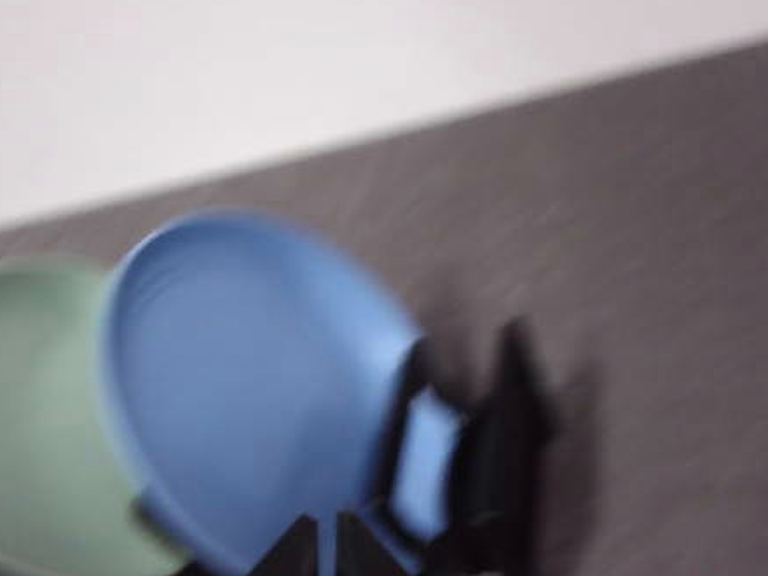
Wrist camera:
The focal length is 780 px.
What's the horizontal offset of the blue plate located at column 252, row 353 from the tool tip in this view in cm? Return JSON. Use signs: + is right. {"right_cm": -3.6}
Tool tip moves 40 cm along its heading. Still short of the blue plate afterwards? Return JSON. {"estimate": false}
